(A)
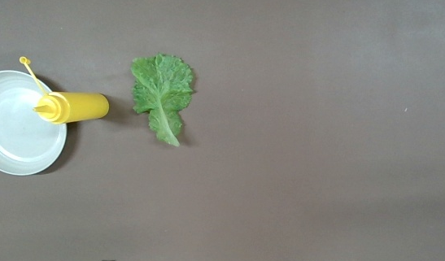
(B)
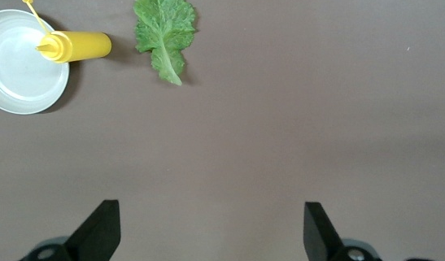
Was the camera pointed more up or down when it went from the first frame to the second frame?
down

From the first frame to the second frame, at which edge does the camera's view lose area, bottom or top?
top

